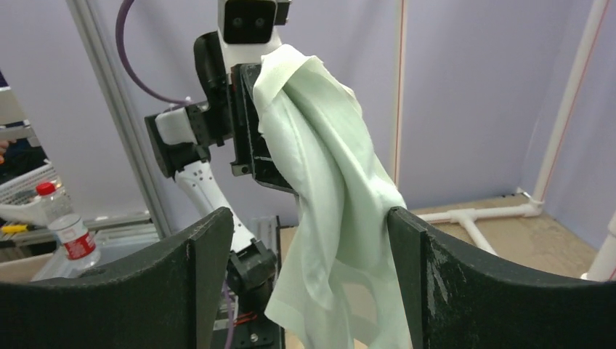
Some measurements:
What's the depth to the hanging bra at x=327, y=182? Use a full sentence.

The picture puts the hanging bra at x=327, y=182 at a depth of 14.3 centimetres.

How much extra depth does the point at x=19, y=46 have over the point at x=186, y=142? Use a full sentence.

From the viewpoint, the point at x=19, y=46 is farther than the point at x=186, y=142 by approximately 16.6 centimetres.

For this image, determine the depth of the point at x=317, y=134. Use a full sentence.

The point at x=317, y=134 lies at roughly 14.6 centimetres from the camera.

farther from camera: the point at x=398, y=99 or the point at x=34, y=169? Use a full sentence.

As for the point at x=398, y=99 and the point at x=34, y=169, the farther away is the point at x=34, y=169.

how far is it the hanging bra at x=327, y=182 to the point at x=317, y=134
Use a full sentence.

The 3D distance between the hanging bra at x=327, y=182 and the point at x=317, y=134 comes to 2.3 centimetres.

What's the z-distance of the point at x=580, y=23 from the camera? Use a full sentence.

The camera sees the point at x=580, y=23 at a depth of 69.9 centimetres.

